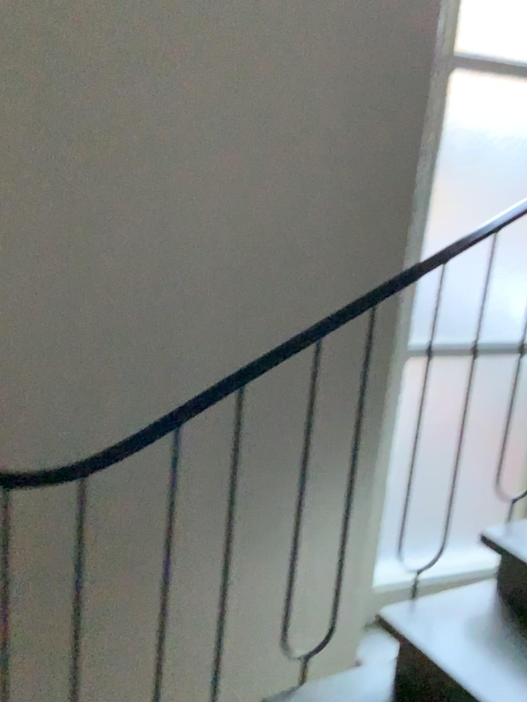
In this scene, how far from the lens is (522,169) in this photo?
7.90 feet

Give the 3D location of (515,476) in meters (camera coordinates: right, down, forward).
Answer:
(0.89, 0.44, 2.76)

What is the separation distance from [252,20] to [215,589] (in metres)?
1.43

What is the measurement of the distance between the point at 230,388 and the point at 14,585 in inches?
27.7

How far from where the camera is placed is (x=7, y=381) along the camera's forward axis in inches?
68.3

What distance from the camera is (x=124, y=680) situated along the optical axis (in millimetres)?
2097

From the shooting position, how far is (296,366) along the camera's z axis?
1.99 metres

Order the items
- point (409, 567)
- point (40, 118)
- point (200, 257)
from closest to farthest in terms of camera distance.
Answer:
point (40, 118) < point (200, 257) < point (409, 567)

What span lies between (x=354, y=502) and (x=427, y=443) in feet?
1.47

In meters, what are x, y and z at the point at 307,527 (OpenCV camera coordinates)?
(0.12, 0.49, 2.16)

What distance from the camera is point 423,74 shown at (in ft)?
6.30

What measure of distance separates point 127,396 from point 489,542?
0.99 metres

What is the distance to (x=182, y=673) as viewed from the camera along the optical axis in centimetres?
214

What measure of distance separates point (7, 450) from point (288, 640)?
3.32 feet

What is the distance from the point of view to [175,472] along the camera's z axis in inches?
77.5

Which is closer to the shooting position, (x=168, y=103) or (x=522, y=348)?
(x=168, y=103)

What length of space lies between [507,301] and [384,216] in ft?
1.22

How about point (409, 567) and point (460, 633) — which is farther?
point (409, 567)

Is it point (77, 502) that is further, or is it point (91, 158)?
point (77, 502)

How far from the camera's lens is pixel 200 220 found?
1814 millimetres

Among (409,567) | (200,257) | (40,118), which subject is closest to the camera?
(40,118)

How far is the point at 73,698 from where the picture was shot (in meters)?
1.81

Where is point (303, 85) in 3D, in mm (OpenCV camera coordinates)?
(92, -614, 1817)
